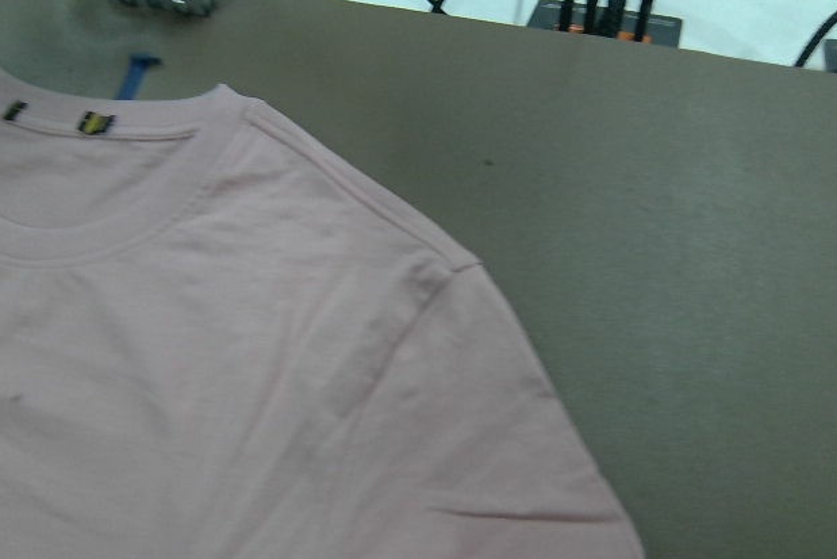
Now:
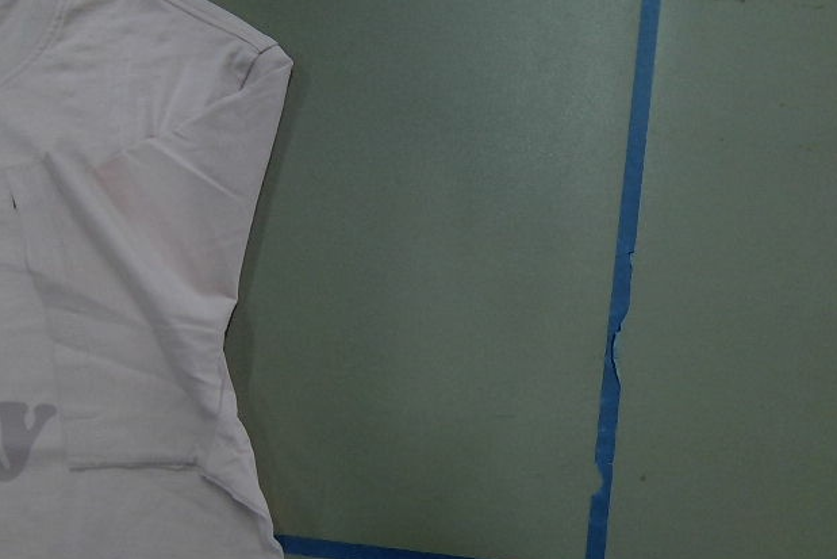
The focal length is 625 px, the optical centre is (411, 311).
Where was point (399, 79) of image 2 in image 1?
[652, 337]
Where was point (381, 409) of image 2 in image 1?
out of view
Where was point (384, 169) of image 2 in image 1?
[618, 470]
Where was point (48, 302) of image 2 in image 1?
out of view
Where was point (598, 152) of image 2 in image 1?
out of view
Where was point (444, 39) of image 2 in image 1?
[724, 292]
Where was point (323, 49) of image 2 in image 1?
[543, 278]
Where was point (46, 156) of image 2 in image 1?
[137, 356]
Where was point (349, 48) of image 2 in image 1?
[581, 282]
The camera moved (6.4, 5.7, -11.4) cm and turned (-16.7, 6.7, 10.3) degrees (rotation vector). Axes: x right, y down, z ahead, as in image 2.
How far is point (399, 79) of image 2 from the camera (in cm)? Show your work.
Same point in image 1: (652, 337)
Lens distortion: small
With the camera's turn undone = (652, 337) rotated by (16.7, -6.7, -10.3) degrees = (563, 117)
Shift in x = 563 - 399 = 164 px
Pixels from centre = 563 - 411 = 152 px
Depth = (focal length * move right - pixels from centre * move ahead) / shift = (625 * 6.4 - 152 * (-11.4)) / 164 = (4000 - (-1732.8)) / 164 = 5732.8 / 164 = 35.0 cm
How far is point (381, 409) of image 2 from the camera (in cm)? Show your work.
Same point in image 1: out of view, so can't triangulate
Estimated depth: about 33.9 cm
